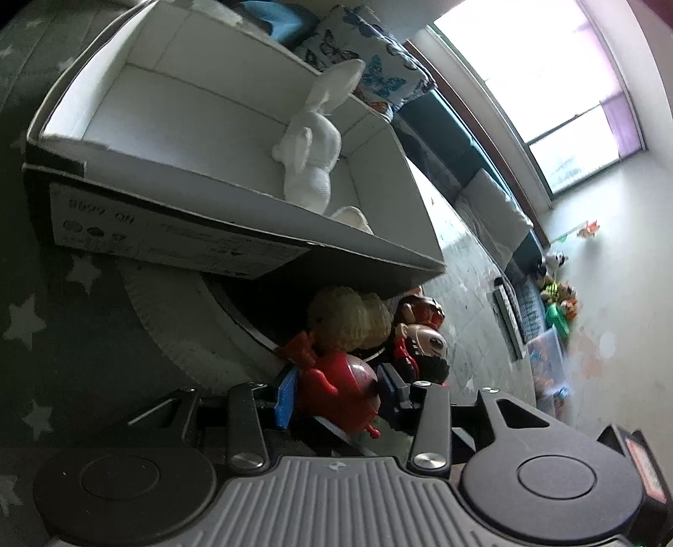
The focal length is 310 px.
The point at (361, 94) sits 126 centimeters from the camera.
The point at (514, 287) sits 218 centimeters from the camera.
The point at (248, 444) sits 7 centimeters from the camera.
The point at (477, 88) sits 185 centimeters from the camera.
The point at (576, 129) sits 194 centimeters from the camera.
The point at (277, 41) sits 91 centimeters from the camera.
